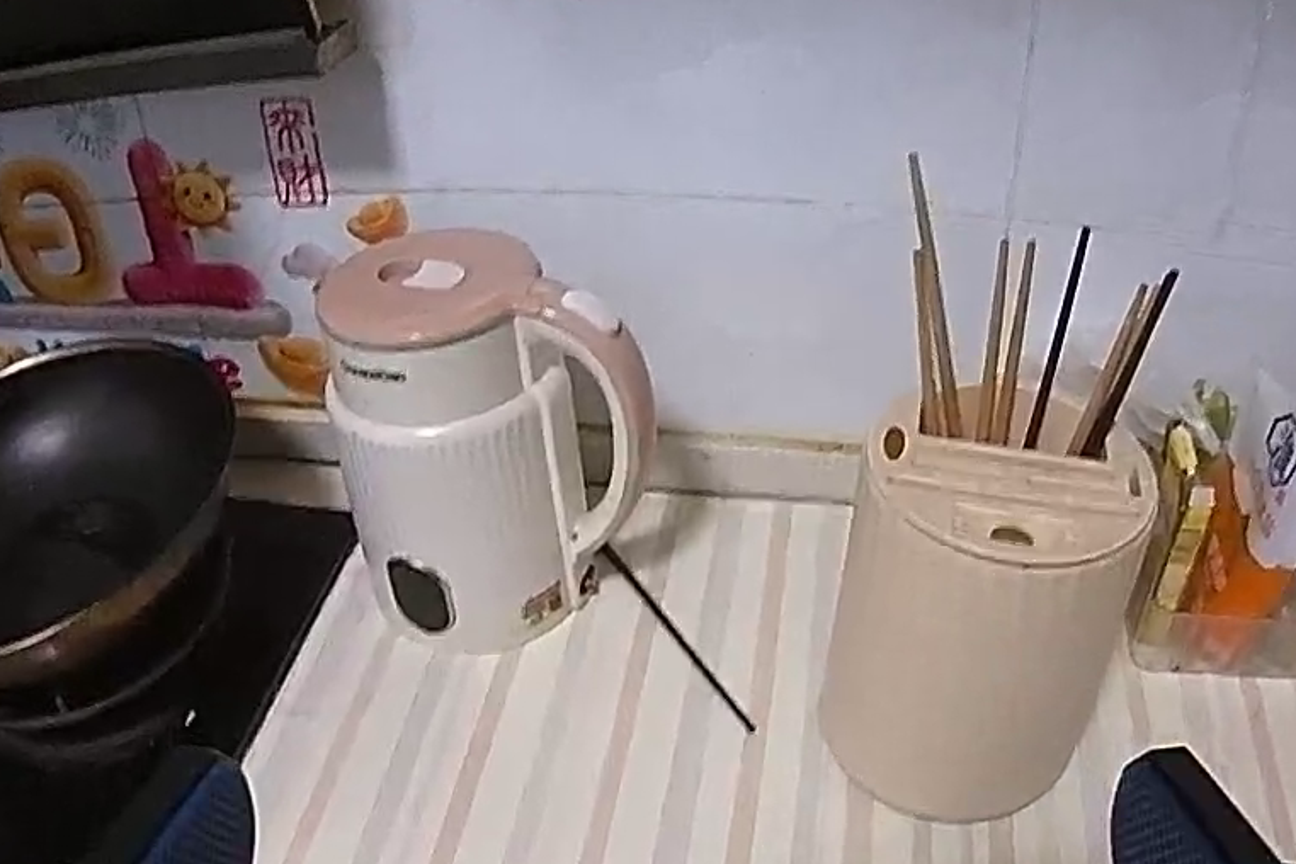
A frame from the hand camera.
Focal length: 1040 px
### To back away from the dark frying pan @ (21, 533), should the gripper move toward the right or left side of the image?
right

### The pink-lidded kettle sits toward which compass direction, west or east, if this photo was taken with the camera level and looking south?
east

